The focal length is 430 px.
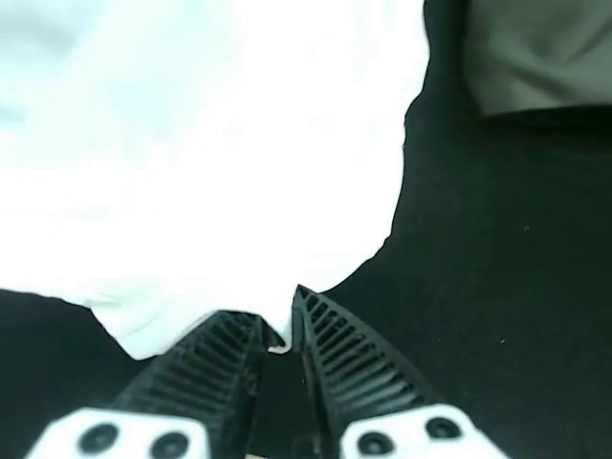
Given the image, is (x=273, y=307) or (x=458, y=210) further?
(x=458, y=210)

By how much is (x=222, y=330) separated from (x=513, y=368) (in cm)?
19.7

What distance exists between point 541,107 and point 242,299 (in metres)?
0.16

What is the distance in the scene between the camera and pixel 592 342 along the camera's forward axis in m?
0.24

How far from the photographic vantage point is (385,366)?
0.10 metres

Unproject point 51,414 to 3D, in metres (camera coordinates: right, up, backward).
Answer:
(-0.140, -0.107, -0.243)

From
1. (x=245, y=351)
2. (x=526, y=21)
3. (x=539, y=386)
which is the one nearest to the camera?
(x=245, y=351)

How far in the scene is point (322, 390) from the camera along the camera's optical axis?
0.295 feet

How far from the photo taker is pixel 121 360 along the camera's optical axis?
0.24 m

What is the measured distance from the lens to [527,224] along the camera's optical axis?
227 mm

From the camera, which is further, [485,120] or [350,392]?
[485,120]

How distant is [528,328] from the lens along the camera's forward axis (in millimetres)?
237

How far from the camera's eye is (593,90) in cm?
19.3

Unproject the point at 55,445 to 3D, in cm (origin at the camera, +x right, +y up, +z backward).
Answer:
(-4.0, -3.6, -7.1)

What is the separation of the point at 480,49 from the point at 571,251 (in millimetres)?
116

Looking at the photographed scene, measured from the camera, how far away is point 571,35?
190mm

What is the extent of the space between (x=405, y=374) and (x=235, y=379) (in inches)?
1.42

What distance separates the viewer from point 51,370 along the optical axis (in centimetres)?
23.9

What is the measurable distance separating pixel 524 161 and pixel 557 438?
6.33 inches

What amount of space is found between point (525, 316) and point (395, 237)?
3.31 inches

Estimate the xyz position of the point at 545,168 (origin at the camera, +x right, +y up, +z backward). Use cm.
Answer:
(12.4, 2.8, -22.2)

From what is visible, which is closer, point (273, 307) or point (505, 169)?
point (273, 307)

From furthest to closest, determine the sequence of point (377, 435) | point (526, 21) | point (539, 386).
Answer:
point (539, 386) > point (526, 21) > point (377, 435)
